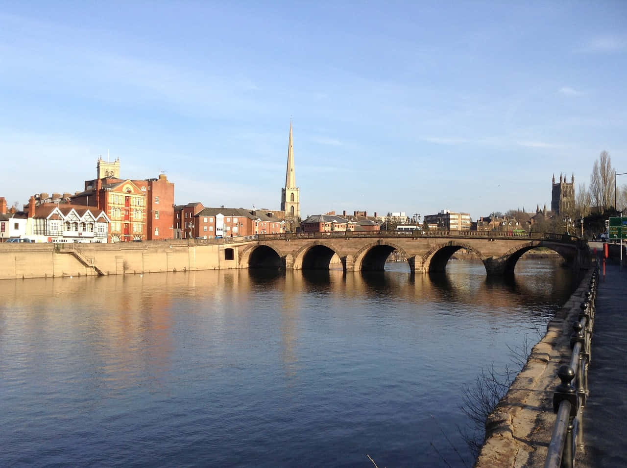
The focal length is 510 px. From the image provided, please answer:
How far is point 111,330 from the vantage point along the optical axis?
3180cm

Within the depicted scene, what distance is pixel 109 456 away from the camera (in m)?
14.5

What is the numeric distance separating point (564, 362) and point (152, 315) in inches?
1155

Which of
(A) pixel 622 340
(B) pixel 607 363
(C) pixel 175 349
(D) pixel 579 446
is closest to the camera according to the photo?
(D) pixel 579 446

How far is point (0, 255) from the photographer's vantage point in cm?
6294

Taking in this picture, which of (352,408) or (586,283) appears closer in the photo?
(352,408)

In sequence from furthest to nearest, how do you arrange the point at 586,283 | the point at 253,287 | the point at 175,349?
the point at 253,287 → the point at 586,283 → the point at 175,349

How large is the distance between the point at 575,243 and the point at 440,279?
55.8 ft

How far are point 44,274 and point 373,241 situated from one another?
1784 inches

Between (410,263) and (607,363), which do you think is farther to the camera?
(410,263)

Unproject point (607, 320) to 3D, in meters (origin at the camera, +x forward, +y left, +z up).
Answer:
(20.72, -11.85, -3.48)

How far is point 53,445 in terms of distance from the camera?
15164 mm

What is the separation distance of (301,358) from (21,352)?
46.4ft

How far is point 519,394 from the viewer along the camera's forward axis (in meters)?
12.8

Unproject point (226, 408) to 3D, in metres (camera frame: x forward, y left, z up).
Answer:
(17.95, 3.04, -6.10)

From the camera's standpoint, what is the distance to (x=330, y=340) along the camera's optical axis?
2900cm

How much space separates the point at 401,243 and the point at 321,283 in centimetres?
1535

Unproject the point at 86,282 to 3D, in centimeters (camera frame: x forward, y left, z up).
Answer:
(6200, 2738, -582)

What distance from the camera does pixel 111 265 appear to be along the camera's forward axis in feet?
237

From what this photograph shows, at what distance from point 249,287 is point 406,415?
43724mm

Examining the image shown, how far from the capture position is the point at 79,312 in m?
38.4

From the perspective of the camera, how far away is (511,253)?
66438 mm

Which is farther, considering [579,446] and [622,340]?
[622,340]
